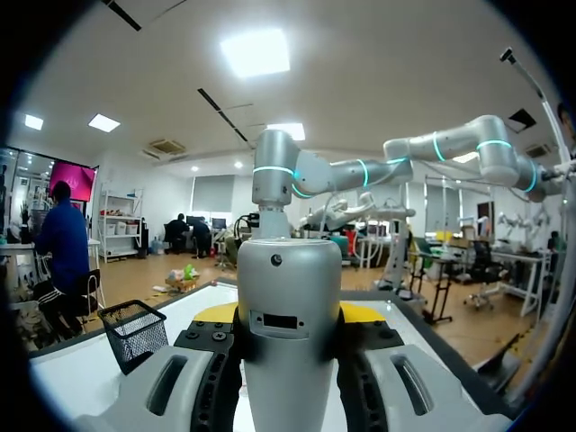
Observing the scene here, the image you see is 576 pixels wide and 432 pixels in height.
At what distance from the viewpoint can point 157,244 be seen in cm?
418.6

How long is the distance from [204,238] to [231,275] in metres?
2.018

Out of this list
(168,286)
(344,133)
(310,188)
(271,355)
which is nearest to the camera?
(271,355)

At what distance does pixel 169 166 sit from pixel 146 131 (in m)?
1.833

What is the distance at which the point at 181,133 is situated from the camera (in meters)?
2.877

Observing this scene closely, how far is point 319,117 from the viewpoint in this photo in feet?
8.540

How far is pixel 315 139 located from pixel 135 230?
15.175ft

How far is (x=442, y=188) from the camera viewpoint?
3.712 metres

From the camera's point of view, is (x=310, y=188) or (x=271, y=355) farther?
(x=310, y=188)

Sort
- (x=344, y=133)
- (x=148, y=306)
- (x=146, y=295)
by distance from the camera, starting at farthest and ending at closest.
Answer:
1. (x=344, y=133)
2. (x=146, y=295)
3. (x=148, y=306)

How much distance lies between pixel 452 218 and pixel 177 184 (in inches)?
298.79

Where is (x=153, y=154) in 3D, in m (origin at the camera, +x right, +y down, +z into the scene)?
(-3.441, -1.692, 3.563)

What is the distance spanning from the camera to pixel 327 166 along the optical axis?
0.488 m

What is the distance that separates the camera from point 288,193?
1.446 feet

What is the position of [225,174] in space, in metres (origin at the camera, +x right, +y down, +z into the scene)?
(-1.958, -1.417, 5.194)

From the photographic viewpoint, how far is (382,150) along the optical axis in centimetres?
348.9

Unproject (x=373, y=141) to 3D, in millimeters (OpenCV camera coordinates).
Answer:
(1555, -1551, 3180)

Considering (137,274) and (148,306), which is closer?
(148,306)

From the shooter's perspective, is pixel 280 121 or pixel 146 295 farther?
pixel 280 121

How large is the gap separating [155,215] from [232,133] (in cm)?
321.4

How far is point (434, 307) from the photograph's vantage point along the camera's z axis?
4.754 feet

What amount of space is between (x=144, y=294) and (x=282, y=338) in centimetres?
271.2

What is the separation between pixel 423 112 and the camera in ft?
6.254
